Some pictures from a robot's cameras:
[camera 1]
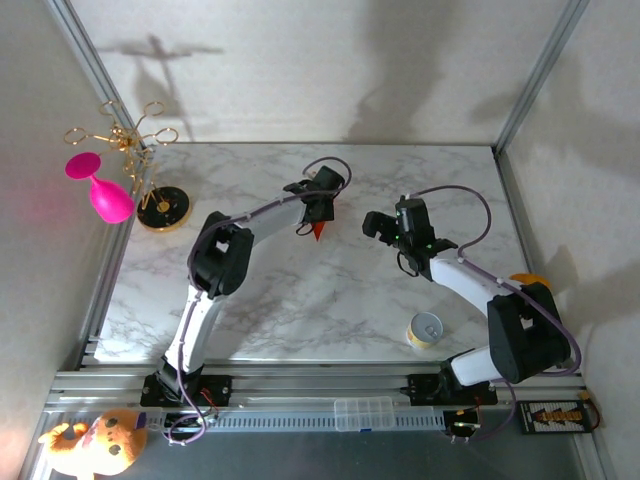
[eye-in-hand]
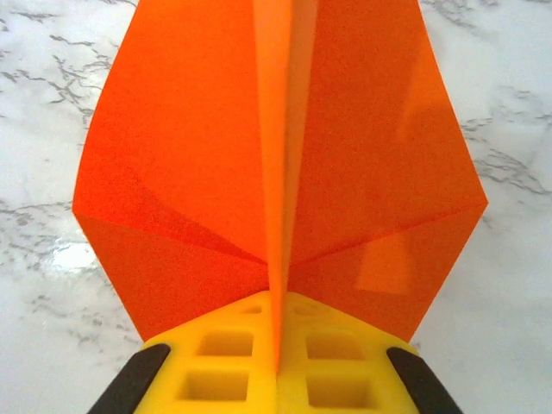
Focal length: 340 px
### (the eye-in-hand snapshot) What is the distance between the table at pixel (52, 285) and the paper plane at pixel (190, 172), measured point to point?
Roughly 8.0 cm.

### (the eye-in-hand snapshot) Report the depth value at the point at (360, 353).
Roughly 6.4 cm.

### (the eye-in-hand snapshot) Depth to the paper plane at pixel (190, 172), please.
Roughly 8.3 cm.

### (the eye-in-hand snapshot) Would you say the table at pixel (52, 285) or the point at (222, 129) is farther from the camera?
The table at pixel (52, 285).

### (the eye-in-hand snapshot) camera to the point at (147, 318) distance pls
Roughly 8.9 cm.

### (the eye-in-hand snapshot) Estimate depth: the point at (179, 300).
Roughly 8.8 cm.

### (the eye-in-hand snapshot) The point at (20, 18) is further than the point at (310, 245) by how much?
Roughly 3.9 cm.

